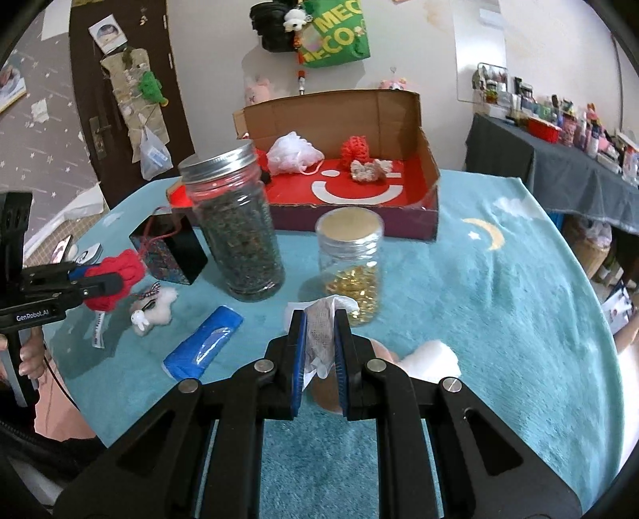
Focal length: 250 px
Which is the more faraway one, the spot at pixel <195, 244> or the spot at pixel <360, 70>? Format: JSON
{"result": "spot at pixel <360, 70>"}
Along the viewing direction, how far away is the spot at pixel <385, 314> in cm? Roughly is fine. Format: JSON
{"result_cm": 18}
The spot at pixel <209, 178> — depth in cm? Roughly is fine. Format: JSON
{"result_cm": 14}
